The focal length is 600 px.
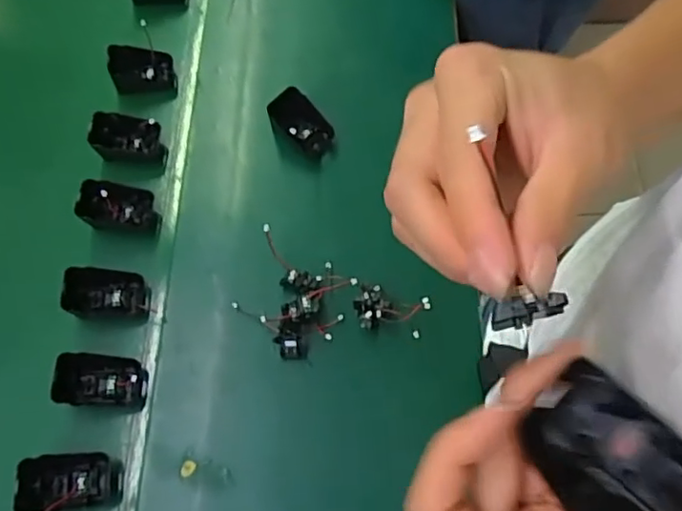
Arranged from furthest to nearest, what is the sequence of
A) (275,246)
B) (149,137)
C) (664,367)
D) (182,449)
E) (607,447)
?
(149,137) → (275,246) → (182,449) → (664,367) → (607,447)

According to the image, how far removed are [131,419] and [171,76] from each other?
377 millimetres

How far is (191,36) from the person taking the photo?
71.1 cm

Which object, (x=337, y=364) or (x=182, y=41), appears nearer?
(x=337, y=364)

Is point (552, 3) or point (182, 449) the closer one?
point (182, 449)

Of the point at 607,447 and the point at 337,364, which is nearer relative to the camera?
the point at 607,447

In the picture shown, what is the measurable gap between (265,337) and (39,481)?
8.38 inches

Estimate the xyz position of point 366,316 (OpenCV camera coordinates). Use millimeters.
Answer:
(23, 56, 543)

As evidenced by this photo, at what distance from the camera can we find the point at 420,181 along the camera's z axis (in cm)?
20.5

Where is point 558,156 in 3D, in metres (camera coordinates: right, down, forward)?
(0.074, -0.034, 0.204)

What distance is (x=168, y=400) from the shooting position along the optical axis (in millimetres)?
530

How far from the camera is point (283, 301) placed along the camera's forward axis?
1.840 feet

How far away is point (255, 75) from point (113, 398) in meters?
0.368

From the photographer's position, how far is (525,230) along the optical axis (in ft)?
0.630

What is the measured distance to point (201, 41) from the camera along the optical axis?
28.04 inches

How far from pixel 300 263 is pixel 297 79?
0.742 feet

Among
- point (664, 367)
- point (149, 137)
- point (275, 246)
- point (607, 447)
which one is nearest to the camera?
point (607, 447)

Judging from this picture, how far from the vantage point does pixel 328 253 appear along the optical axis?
57.6cm

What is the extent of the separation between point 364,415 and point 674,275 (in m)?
0.303

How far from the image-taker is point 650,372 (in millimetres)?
262

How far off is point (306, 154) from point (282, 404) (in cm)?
25.8

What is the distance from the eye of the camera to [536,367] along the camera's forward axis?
209 mm

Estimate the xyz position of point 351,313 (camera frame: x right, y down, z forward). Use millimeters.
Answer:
(10, 53, 550)
